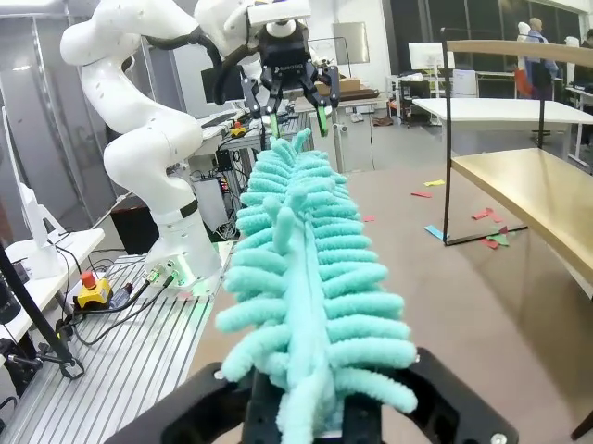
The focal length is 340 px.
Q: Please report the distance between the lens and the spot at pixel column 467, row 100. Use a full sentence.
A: From where the picture was taken, the spot at pixel column 467, row 100 is about 69.9 inches away.
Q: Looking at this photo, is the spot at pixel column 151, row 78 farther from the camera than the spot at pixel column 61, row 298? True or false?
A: True
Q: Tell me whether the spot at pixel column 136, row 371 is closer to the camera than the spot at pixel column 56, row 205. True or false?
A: True
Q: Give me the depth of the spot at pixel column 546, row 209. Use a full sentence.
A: The scene depth at the spot at pixel column 546, row 209 is 11.9 inches.
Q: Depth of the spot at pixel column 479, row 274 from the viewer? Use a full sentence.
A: The spot at pixel column 479, row 274 is at a depth of 18.5 inches.
